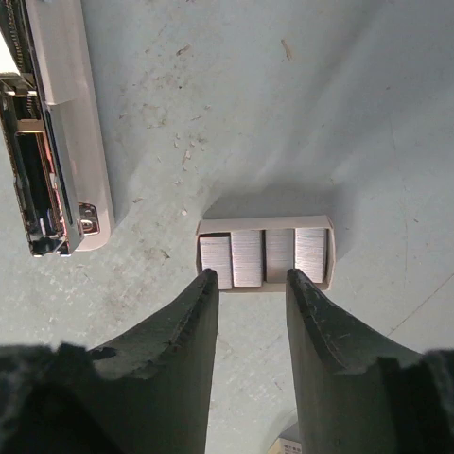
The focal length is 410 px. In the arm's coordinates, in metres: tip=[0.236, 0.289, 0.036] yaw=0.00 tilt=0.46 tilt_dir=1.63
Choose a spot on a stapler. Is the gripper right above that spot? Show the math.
Stapler: pixel (24, 33)
Where the gripper would land: (251, 257)
Gap right in the image ≈ -0.064 m
Gap up in the image ≈ 0.082 m
Image right, in the arm's axes = (cos(yaw), sin(yaw)) = (cos(0.00), sin(0.00)) = (1.000, 0.000)
Image up, in the arm's axes = (-sin(yaw), cos(yaw)) = (0.000, 1.000)
Move = gap right * image right + gap up * image up = -0.064 * (1.000, 0.000) + 0.082 * (0.000, 1.000) = (-0.064, 0.082) m
New position = tip + move = (0.236, 0.289) + (-0.064, 0.082) = (0.172, 0.371) m
Length of the move = sqrt((-0.064)^2 + 0.082^2) = 0.104 m
Lined up (within 0.02 m)? 0.104 >= 0.02, so no
